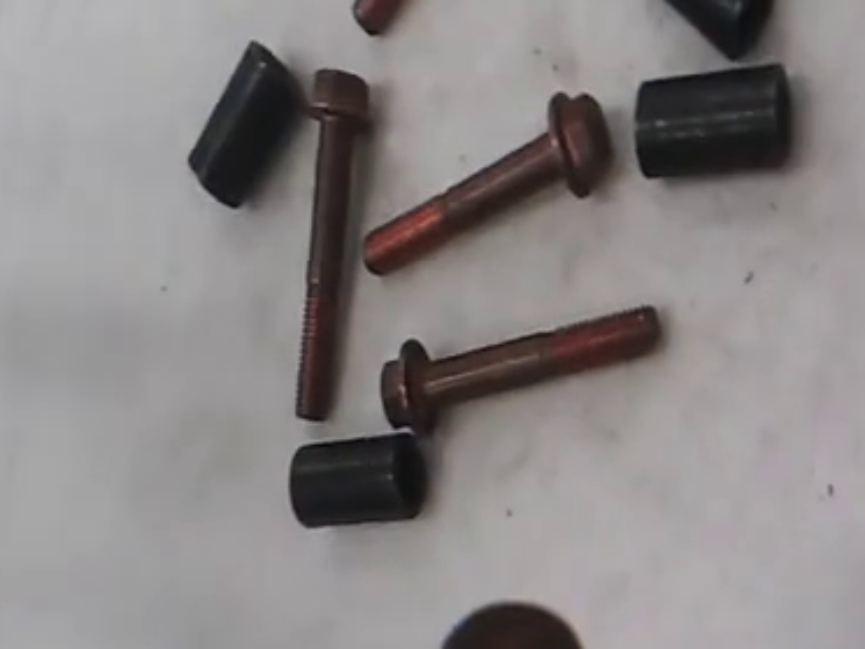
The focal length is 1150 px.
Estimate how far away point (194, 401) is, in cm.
30.3
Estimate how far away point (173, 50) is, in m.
0.305
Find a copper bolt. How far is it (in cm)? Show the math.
Location: (417, 382)
Opposite edges: (383, 391), (650, 353)
Size in the image = sqrt((650 - 383)^2 + (391 - 353)^2) = 270 px
True size ≈ 6.2 cm
Distance = focal length * true size / size in the image = 1150 * 6.2 / 270 = 26.4 cm
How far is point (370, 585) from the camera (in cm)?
27.6
